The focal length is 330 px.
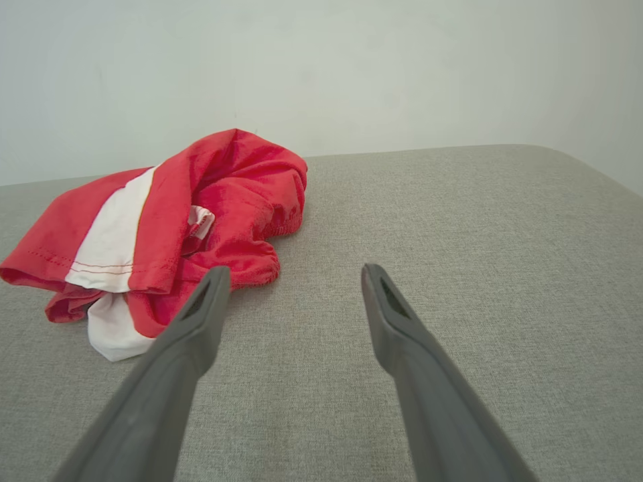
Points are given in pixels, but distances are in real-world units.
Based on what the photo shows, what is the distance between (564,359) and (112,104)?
775 mm

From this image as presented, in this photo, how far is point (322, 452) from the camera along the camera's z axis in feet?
0.530

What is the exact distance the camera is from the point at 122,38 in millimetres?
574

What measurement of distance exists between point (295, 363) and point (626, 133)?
2.548ft

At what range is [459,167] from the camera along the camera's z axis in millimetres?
421

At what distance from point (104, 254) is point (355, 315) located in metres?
0.173

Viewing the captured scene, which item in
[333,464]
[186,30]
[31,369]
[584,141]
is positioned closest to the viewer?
[333,464]

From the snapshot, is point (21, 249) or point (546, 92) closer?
point (21, 249)

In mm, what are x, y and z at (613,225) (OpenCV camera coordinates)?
(263, -14, 301)

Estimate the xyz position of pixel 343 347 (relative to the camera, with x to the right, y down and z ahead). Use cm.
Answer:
(1.5, 6.9, 21.0)

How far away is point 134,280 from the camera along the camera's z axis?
20.1cm

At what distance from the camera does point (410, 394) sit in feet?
0.237

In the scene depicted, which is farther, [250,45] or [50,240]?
[250,45]

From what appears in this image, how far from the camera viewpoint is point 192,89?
2.018ft

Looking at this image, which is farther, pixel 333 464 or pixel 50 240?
pixel 50 240

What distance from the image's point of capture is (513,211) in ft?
1.054

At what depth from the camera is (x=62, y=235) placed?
0.213 metres

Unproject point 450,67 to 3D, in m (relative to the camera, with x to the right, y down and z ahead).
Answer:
(0.220, -0.295, 0.589)

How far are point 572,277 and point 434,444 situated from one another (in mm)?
248

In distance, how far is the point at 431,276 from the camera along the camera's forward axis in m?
0.254

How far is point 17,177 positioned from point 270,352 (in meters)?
0.856

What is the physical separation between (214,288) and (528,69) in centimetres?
69.4

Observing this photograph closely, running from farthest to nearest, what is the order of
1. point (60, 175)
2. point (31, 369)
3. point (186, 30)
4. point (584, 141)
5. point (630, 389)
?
point (60, 175) → point (584, 141) → point (186, 30) → point (31, 369) → point (630, 389)
